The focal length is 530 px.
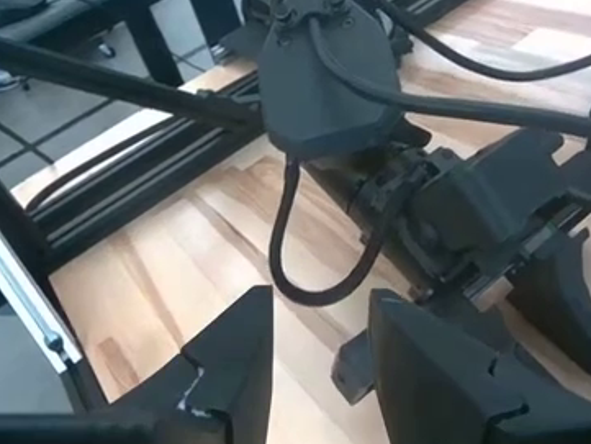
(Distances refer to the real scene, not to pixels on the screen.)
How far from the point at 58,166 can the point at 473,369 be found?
0.58m

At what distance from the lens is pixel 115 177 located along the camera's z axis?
0.49 m

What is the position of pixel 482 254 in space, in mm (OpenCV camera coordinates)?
(90, 16, 260)

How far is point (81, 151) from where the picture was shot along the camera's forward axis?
57.8 cm

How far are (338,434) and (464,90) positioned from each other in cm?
32.4

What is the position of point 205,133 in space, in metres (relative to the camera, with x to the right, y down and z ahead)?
(-0.089, -0.087, 0.515)

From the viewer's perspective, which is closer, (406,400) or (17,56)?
(406,400)

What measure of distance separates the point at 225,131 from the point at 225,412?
45.7 cm

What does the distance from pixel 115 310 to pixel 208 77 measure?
1.084 feet

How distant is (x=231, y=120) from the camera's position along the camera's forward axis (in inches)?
19.20

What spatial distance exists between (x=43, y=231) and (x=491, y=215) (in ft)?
1.26

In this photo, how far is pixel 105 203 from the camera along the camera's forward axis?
0.46 meters

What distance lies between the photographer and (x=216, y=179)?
0.48 meters

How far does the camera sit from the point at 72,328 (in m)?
0.39

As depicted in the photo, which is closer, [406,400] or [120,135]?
[406,400]

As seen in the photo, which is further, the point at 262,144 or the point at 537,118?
the point at 262,144

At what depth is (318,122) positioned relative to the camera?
0.23 meters

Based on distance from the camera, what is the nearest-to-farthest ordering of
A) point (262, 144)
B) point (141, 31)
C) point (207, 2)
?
point (262, 144)
point (207, 2)
point (141, 31)

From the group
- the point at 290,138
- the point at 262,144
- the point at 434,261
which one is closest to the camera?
the point at 290,138

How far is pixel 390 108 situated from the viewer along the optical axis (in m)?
0.23

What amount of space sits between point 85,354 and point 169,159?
198mm

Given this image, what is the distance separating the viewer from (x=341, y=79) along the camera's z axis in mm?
230

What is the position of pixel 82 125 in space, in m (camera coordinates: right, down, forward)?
(-1.083, -0.491, 2.635)
